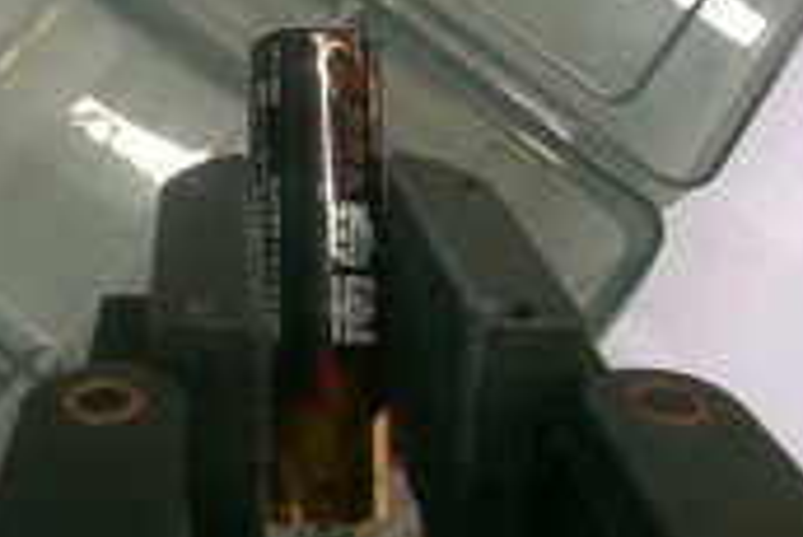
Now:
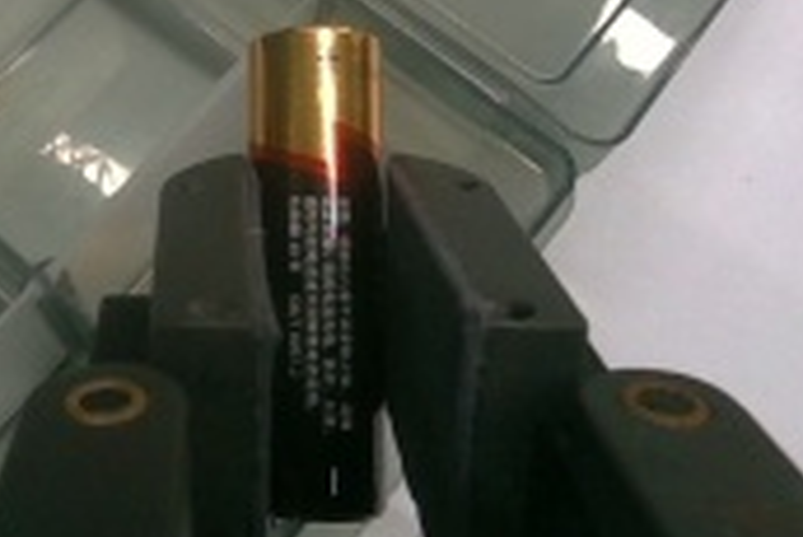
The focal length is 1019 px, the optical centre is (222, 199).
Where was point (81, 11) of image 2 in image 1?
[68, 9]
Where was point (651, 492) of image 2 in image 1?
on the gripper
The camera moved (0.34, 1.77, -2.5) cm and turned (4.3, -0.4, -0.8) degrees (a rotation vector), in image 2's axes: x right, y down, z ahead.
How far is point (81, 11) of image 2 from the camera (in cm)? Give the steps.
In image 1: (68, 9)
Lens distortion: small
Without the rotation = (68, 9) rotated by (-4.3, 0.4, 0.8) degrees = (79, 85)
Disparity in y = 85 - 11 = 74 px
Pixels from centre = 85 - 199 = -114 px
Depth = (focal length * move down - pixels from centre * move ahead) / disparity = (1019 * 1.77 - (-114) * (-2.5)) / 74 = (1803.63 - 285) / 74 = 1518.63 / 74 = 20.5 cm
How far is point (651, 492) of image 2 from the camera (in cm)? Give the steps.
In image 1: it moves with the camera, so can't triangulate
Depth by eye ~ 6.0 cm
